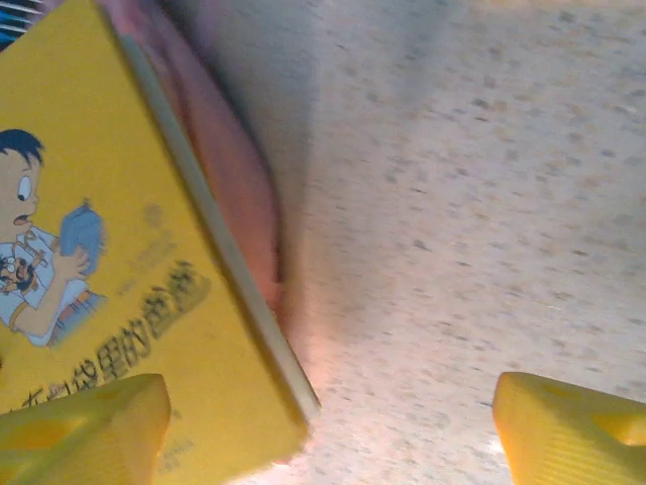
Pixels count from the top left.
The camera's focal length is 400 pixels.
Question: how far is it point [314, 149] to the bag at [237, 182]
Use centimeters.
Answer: Estimated: 5.2 cm.

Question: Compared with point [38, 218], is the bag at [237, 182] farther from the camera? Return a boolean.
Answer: true

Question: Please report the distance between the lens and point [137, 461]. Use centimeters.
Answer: I'd say 8.1 cm.

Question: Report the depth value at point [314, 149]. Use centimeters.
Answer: 20.7 cm from the camera.

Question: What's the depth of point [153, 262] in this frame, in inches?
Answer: It's 6.1 in away.

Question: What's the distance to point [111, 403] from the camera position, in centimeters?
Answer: 7.5 cm from the camera.

